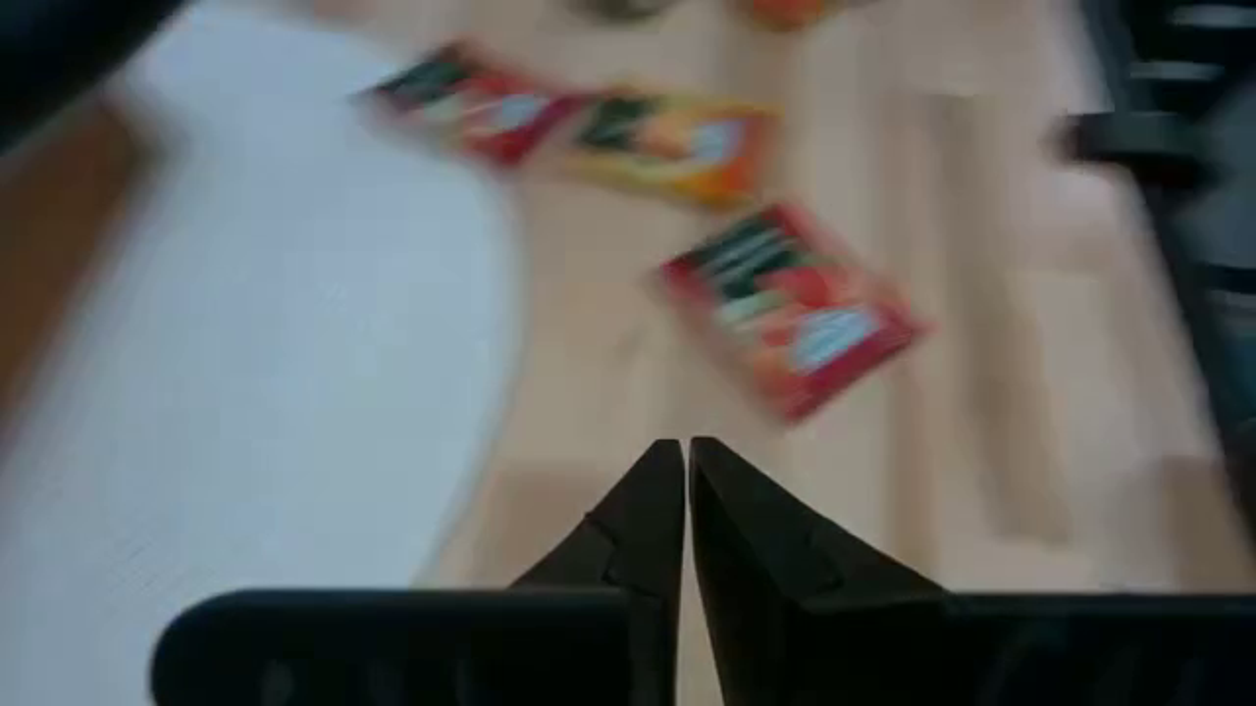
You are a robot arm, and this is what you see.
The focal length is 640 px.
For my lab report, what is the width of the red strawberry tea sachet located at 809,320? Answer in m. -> I'd put it at 0.077 meters.
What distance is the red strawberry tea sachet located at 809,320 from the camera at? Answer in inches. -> The depth is 9.2 inches.
